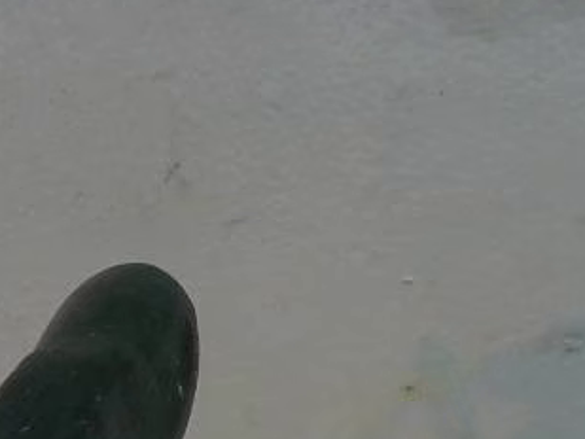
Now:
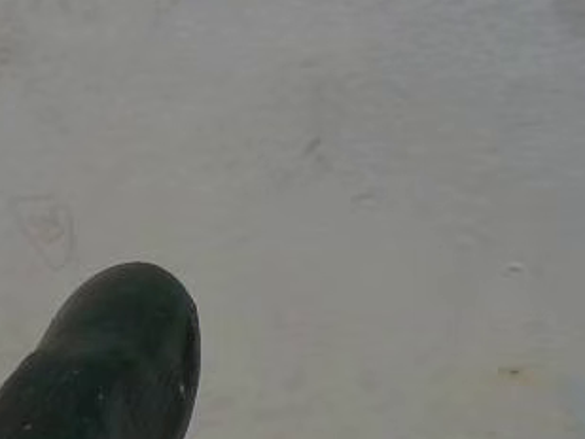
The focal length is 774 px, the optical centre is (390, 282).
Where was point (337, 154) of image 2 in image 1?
[202, 176]
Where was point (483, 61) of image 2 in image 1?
[359, 65]
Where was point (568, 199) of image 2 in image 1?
[456, 205]
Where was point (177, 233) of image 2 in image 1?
[14, 283]
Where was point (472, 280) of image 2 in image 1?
[360, 300]
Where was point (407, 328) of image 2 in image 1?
[294, 357]
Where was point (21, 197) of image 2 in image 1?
out of view
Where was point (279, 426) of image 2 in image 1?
out of view
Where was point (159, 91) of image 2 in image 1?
out of view
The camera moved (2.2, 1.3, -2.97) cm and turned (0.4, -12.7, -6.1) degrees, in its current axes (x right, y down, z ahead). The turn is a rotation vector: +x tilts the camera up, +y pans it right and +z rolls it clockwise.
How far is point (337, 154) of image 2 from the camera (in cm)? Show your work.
In image 1: (202, 176)
Lens distortion: small
Without the rotation = (202, 176) rotated by (-0.4, 12.7, 6.1) degrees = (389, 174)
Shift in x = 389 - 337 = 52 px
Pixels from centre = 389 - 390 = -1 px
Depth = (focal length * move right - pixels from centre * move ahead) / shift = (774 * 2.2 - (-1) * (-2.97)) / 52 = (1702.8 - 2.97) / 52 = 1699.83 / 52 = 32.7 cm
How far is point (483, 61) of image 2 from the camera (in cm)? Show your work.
In image 1: (359, 65)
Lens distortion: small
Without the rotation = (359, 65) rotated by (-0.4, 12.7, 6.1) degrees = (555, 74)
Shift in x = 555 - 483 = 72 px
Pixels from centre = 555 - 390 = 165 px
Depth = (focal length * move right - pixels from centre * move ahead) / shift = (774 * 2.2 - 165 * (-2.97)) / 72 = (1702.8 - (-490.05)) / 72 = 2192.85 / 72 = 30.5 cm
